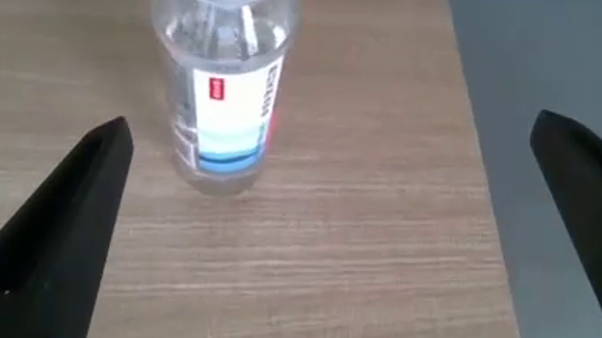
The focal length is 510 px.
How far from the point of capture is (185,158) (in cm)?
31.2

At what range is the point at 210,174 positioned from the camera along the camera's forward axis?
31.3cm

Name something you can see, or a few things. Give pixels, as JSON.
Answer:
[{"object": "clear bottle", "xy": [229, 35]}]

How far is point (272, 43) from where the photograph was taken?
0.733 ft

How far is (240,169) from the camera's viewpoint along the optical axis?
12.28 inches

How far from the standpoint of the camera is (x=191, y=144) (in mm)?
288
